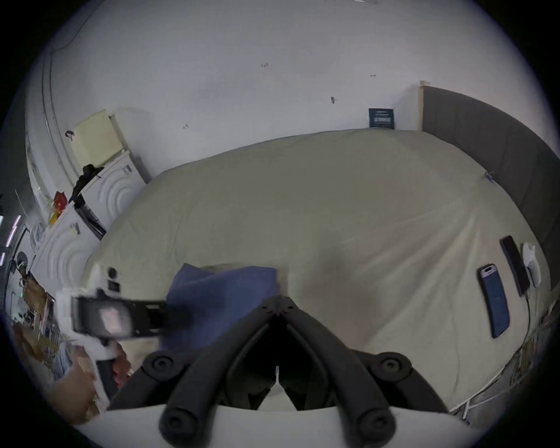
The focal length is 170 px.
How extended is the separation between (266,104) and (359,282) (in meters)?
1.013

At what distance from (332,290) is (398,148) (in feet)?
2.116

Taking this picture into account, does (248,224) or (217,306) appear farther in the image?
(248,224)

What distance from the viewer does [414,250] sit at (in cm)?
23.9

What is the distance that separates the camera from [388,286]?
214 millimetres

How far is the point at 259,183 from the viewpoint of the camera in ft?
1.708

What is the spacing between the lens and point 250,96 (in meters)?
0.783

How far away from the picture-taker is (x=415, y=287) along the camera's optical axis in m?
0.196

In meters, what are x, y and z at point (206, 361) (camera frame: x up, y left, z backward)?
(-0.052, 0.028, -0.044)

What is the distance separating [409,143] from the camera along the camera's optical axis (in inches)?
20.99

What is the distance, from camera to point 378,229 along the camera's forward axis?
0.293 metres

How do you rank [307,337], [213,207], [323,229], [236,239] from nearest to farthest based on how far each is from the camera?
[307,337]
[323,229]
[236,239]
[213,207]

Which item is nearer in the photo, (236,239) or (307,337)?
(307,337)

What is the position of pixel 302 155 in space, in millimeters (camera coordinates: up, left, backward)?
(271, -87, -615)

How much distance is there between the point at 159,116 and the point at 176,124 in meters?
0.184

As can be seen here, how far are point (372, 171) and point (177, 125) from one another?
1.245m

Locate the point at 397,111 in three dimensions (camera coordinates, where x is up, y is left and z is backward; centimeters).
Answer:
(71.5, -74.2, -71.3)

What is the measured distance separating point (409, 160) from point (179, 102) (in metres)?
1.332

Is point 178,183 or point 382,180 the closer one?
point 382,180

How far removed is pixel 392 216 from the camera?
30.5 centimetres

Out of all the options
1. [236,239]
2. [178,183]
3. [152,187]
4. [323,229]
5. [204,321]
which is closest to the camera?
[204,321]

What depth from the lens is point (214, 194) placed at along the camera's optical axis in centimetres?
54.6

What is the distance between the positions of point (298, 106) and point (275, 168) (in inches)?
21.94
